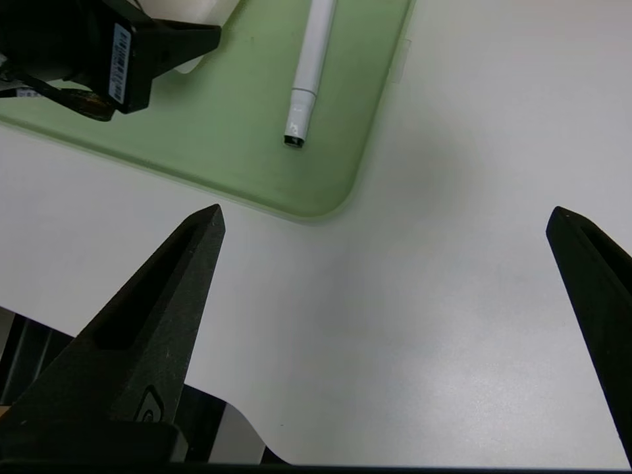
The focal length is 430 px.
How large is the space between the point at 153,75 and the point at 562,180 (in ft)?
0.831

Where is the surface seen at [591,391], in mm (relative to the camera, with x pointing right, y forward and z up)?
(173, 254, -97)

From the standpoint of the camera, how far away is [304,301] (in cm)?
30.2

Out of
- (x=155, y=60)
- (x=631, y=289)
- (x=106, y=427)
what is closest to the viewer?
(x=106, y=427)

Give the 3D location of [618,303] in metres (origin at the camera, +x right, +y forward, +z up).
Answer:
(0.059, 0.079, -0.013)

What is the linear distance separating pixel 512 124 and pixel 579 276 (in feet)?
0.680

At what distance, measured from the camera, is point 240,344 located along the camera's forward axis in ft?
1.026

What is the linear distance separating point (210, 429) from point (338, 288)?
0.147 metres

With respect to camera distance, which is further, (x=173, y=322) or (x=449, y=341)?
(x=449, y=341)

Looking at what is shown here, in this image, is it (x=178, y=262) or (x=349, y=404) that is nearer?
(x=178, y=262)

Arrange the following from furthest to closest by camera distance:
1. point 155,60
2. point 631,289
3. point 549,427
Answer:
point 549,427 → point 155,60 → point 631,289

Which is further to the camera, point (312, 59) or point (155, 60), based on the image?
point (312, 59)

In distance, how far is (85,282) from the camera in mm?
346

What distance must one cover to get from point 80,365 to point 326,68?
27.3cm

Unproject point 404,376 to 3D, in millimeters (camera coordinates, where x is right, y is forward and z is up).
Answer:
(60, 283, -94)

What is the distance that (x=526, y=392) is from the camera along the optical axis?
0.263m

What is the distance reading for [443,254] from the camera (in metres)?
0.280

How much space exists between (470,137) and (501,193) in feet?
0.140

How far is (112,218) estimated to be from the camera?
0.342 m

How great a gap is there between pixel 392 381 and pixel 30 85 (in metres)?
0.261

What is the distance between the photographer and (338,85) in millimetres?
299

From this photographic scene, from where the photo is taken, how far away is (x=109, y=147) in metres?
0.343

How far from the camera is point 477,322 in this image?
273 mm
